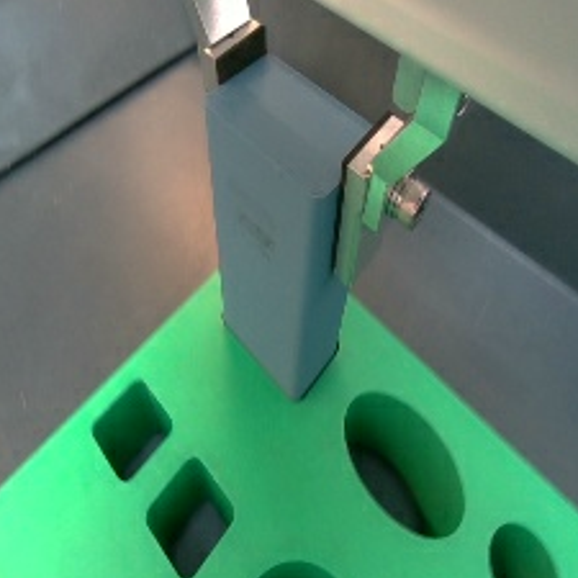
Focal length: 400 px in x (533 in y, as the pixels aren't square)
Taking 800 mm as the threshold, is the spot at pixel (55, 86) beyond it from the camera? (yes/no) no
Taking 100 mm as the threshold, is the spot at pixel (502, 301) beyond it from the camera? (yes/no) yes
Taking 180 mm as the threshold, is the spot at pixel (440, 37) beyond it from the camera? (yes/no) no
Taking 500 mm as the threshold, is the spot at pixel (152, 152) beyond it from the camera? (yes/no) no
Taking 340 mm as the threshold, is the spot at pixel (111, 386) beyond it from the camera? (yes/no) no
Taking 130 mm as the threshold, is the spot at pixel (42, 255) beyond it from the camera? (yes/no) yes
